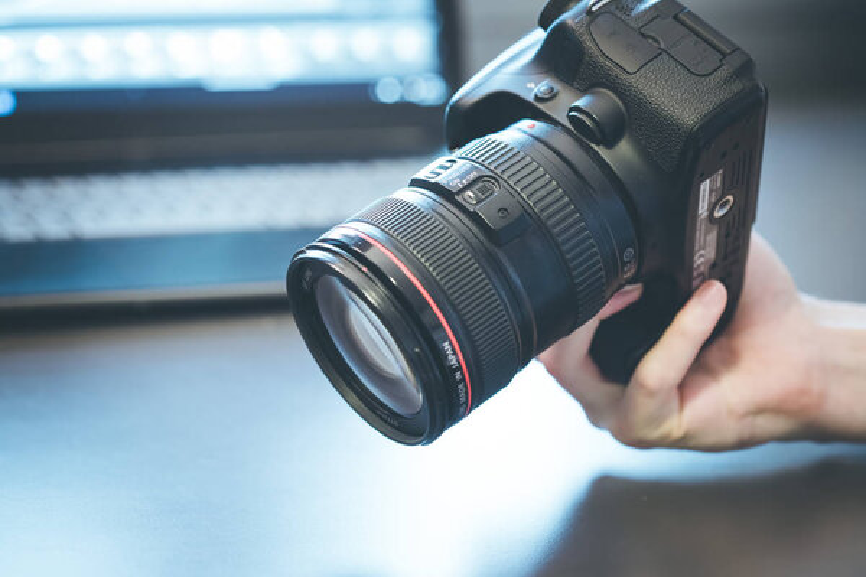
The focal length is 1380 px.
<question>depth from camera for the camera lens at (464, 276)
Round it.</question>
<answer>I'd say 42 cm.</answer>
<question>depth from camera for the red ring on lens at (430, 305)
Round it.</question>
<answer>I'd say 41 cm.</answer>
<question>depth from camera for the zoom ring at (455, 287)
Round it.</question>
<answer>I'd say 42 cm.</answer>
